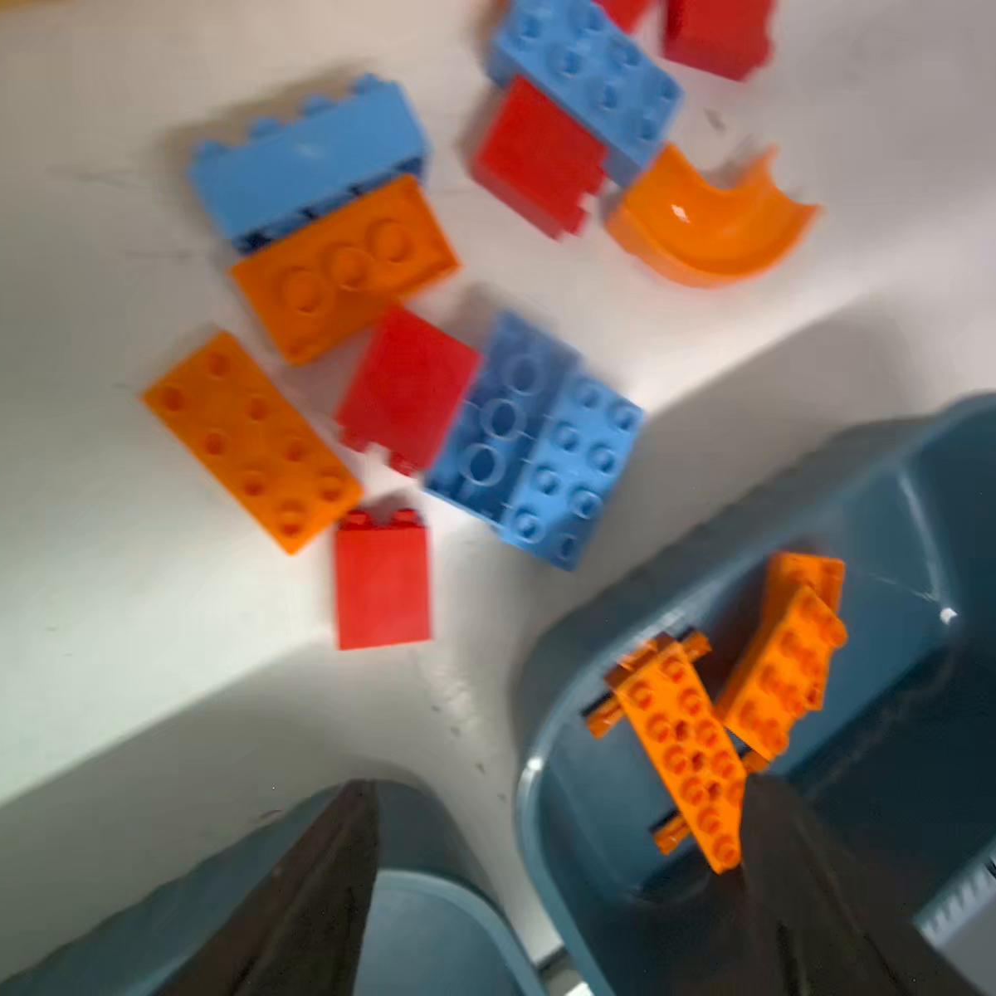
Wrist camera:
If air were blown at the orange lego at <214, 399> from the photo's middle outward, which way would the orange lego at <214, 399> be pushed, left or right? left
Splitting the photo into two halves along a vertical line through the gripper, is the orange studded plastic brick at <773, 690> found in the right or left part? right
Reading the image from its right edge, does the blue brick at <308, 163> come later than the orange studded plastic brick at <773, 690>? yes
